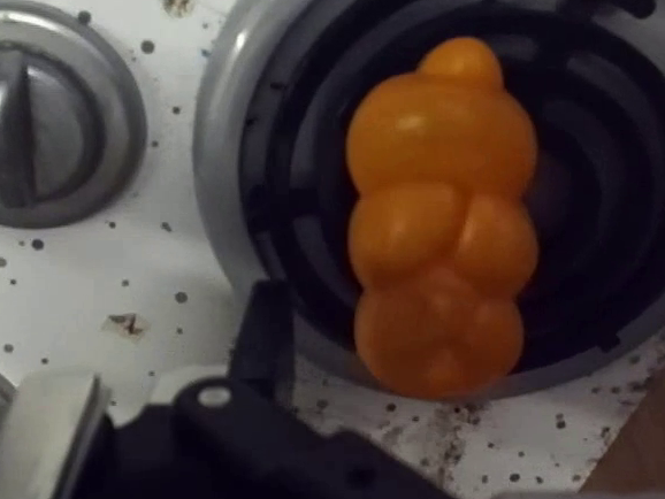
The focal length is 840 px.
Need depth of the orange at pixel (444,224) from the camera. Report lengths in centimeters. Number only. 16.7
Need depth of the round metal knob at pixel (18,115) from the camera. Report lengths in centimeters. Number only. 18.2
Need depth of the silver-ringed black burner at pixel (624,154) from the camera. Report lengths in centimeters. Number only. 19.3
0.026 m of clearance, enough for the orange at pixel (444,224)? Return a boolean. False
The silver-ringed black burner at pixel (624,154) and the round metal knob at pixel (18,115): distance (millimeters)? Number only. 134
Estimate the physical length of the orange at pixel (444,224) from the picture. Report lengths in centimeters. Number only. 7.5
